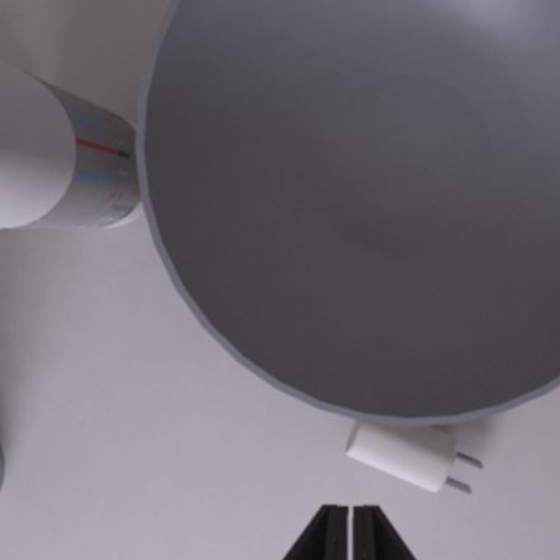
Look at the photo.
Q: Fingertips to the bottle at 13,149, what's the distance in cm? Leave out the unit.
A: 13.5
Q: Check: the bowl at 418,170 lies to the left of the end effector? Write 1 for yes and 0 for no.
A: 0
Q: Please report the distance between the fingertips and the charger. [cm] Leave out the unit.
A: 13.2
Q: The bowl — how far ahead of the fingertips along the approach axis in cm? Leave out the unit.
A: 14.4
